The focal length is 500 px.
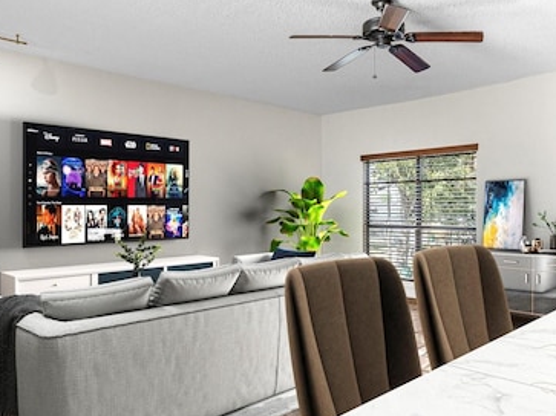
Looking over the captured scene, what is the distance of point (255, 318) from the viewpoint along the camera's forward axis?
2.94 m

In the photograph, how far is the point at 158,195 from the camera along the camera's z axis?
5.61 meters

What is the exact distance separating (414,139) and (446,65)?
5.29ft

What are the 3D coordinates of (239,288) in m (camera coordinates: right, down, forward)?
(-0.21, 0.47, 3.00)

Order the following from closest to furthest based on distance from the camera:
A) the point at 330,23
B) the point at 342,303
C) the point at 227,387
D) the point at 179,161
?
the point at 342,303
the point at 227,387
the point at 330,23
the point at 179,161

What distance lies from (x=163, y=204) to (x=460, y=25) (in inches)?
139

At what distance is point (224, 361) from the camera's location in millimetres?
2809

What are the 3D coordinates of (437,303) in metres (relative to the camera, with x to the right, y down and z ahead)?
(0.58, 0.34, 1.75)

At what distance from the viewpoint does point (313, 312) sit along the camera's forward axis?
1.41 meters

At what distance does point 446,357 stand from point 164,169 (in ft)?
14.7

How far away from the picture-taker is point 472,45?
405 centimetres

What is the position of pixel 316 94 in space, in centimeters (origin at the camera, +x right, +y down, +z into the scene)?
(47, -135, 596)

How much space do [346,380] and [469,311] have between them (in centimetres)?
74

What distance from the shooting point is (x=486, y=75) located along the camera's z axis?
498 centimetres

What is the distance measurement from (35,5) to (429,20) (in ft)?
9.04

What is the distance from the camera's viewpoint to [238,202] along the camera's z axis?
21.0 feet

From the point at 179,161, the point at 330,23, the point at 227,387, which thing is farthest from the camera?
the point at 179,161

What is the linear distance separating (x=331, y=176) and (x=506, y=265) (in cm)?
300

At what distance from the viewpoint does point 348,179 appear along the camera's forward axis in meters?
7.00

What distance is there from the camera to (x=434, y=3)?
130 inches

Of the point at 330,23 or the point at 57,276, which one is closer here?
the point at 330,23

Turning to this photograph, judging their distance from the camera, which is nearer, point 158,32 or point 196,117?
point 158,32
